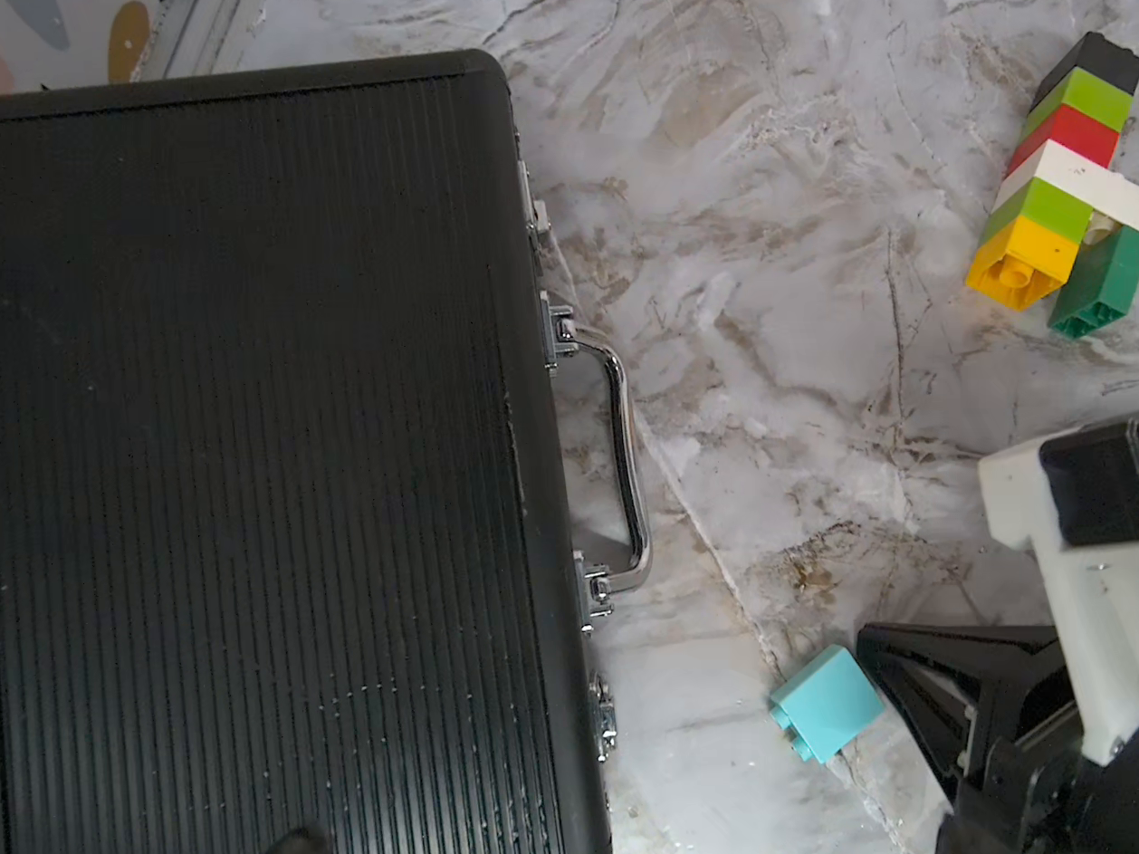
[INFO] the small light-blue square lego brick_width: 4 cm.
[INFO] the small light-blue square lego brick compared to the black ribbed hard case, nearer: The black ribbed hard case.
